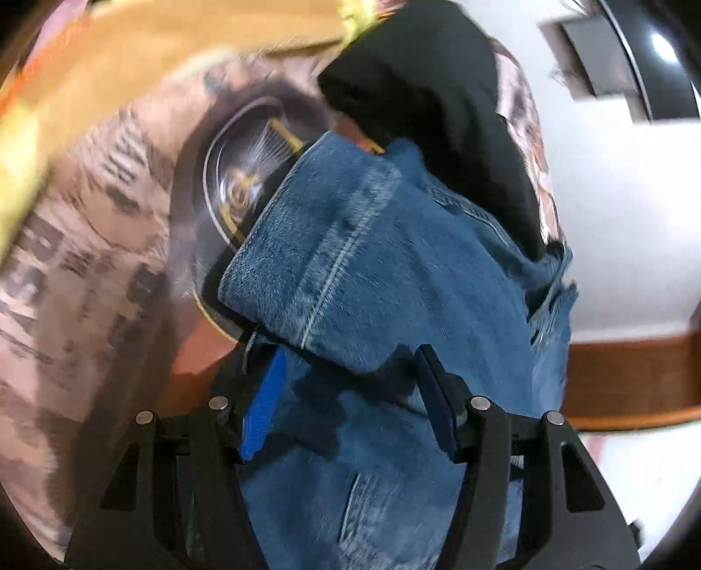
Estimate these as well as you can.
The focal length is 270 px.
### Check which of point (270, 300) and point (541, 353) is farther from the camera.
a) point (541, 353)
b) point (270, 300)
a) point (541, 353)

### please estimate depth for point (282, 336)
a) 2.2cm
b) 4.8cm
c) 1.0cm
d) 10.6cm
d) 10.6cm

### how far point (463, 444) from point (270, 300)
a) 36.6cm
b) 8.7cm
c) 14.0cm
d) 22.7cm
b) 8.7cm

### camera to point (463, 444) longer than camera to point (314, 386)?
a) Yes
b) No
b) No

